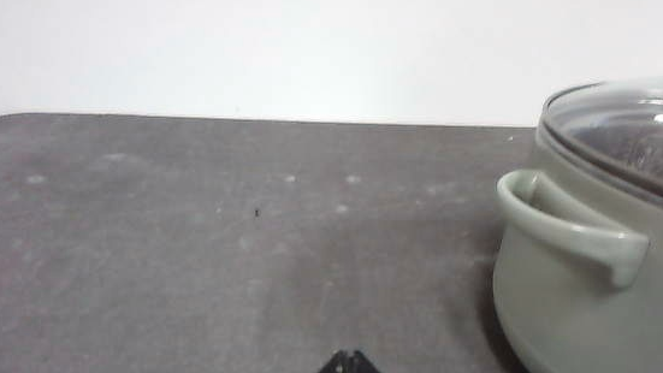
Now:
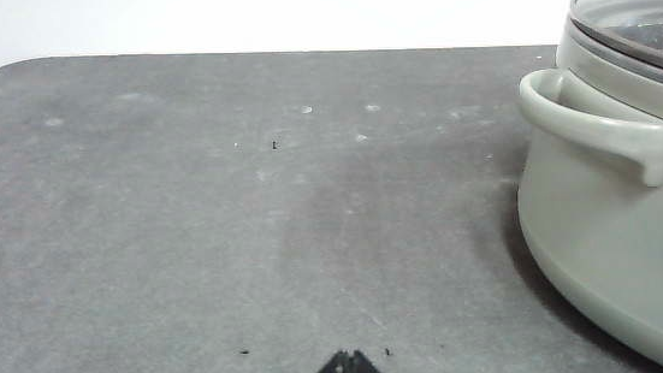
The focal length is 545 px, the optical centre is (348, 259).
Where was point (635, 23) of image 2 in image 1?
[602, 125]
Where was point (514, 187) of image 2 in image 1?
[489, 266]
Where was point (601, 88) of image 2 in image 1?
[571, 191]
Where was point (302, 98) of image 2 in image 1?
[285, 166]
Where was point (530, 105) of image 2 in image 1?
[506, 206]
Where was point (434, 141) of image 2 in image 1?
[412, 216]
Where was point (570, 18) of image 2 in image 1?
[543, 123]
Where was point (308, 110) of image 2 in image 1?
[291, 178]
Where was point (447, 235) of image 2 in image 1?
[423, 312]
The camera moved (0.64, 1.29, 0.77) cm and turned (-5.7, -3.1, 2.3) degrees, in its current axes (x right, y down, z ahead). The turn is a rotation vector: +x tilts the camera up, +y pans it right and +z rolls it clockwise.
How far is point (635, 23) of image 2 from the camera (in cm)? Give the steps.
In image 1: (602, 125)
Lens distortion: small
Corrected for the turn = (602, 125) rotated by (5.7, 3.1, -2.3) degrees = (641, 50)
Disparity in y = 50 - 23 = 27 px
Pixels from centre = 50 - 259 = -209 px
Depth = (focal length * move down - pixels from centre * move ahead) / disparity = (545 * 1.29 - (-209) * 0.77) / 27 = (703.05 - (-160.93)) / 27 = 863.98 / 27 = 32.0 cm
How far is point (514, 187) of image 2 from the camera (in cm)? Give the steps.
In image 1: (489, 266)
Lens distortion: small
Corrected for the turn = (489, 266) rotated by (5.7, 3.1, -2.3) degrees = (521, 205)
Disparity in y = 205 - 187 = 18 px
Pixels from centre = 205 - 259 = -54 px
Depth = (focal length * move down - pixels from centre * move ahead) / disparity = (545 * 1.29 - (-54) * 0.77) / 18 = (703.05 - (-41.58)) / 18 = 744.63 / 18 = 41.4 cm
